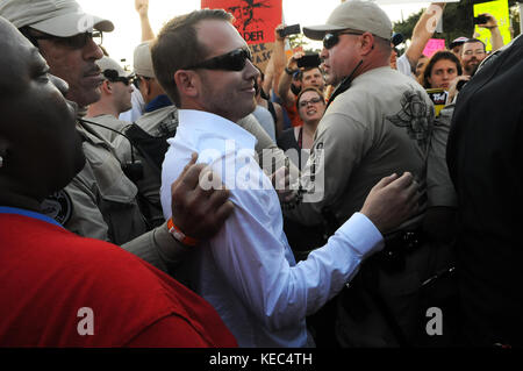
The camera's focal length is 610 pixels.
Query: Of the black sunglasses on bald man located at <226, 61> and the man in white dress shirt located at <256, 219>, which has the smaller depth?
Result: The man in white dress shirt
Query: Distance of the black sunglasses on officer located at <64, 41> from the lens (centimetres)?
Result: 132 centimetres
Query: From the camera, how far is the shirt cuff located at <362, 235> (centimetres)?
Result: 119 centimetres
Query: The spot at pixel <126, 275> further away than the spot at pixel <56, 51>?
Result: No
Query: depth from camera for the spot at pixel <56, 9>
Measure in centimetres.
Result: 130 centimetres
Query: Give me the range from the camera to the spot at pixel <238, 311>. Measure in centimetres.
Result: 120 centimetres
